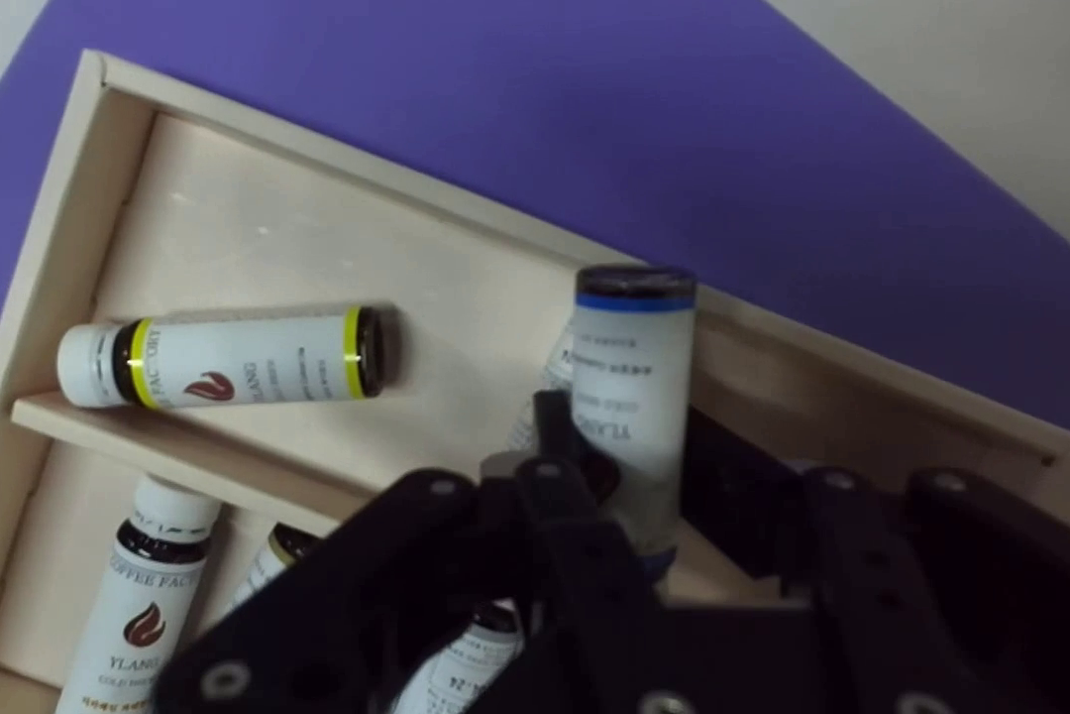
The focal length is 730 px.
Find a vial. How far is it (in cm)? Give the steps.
Location: (632, 298)
Edge pixels: (573, 416), (684, 424)
Apparent size = √((684 − 573)² + (424 − 416)²) = 111 px
Physical size ≈ 2.2 cm
Distance from the camera = focal length × physical size ÷ apparent size = 730 × 2.2 ÷ 111 = 14.5 cm
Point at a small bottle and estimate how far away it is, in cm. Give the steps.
Location: (149, 586)
Edge pixels: (98, 593), (184, 623)
Apparent size = √((184 − 98)² + (623 − 593)²) = 91 px
Physical size ≈ 2.3 cm
Distance from the camera = focal length × physical size ÷ apparent size = 730 × 2.3 ÷ 91 = 18.5 cm
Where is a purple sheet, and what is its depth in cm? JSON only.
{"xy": [655, 120], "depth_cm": 19.4}
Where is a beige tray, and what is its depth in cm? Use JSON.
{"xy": [210, 209], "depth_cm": 19.7}
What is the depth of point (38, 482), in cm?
20.7
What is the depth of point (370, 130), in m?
0.195
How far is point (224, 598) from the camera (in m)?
0.211
